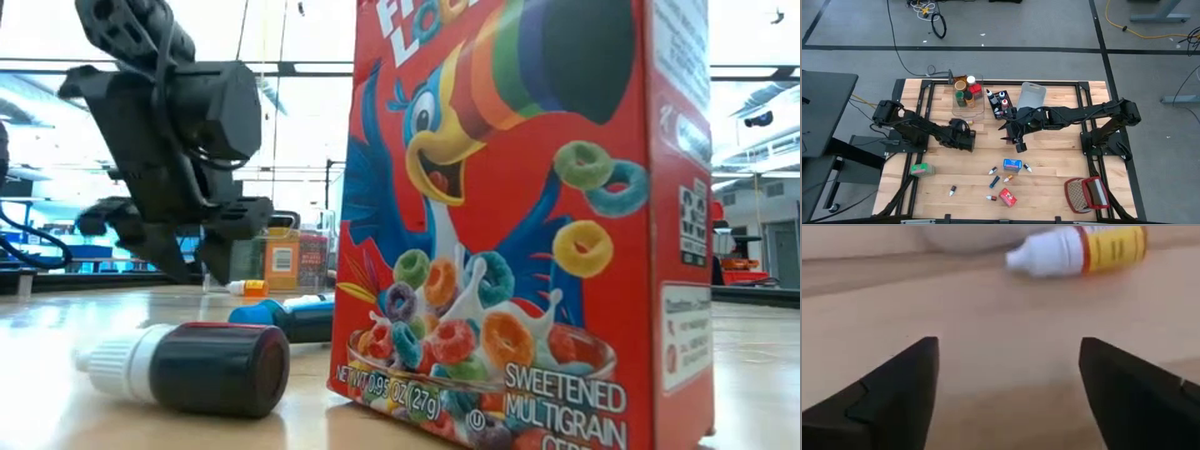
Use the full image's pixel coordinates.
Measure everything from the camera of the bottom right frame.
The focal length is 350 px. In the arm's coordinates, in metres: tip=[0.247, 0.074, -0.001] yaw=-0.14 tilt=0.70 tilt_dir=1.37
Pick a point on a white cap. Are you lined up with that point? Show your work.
White cap: at (1080, 249)
Where the gripper would land if lowered vertically: (1007, 363)
Gap right in the image ≈ 0.023 m
Gap up in the image ≈ 0.036 m
Image right, in the arm's axes = (cos(yaw), sin(yaw)) = (cos(-0.14), sin(-0.14)) = (0.990, -0.140)
Image up, in the arm's axes = (-sin(yaw), cos(yaw)) = (0.140, 0.990)
Move = gap right × image right + gap up × image up = 0.023 × (0.990, -0.140) + 0.036 × (0.140, 0.990) = (0.028, 0.032) m
Goal = tip + move = (0.247, 0.074) + (0.028, 0.032) = (0.275, 0.106) m
Distance to move = √(0.028² + 0.032²) = 0.043 m
Lined up (within 0.02 m)? 0.043 ≥ 0.02, so no
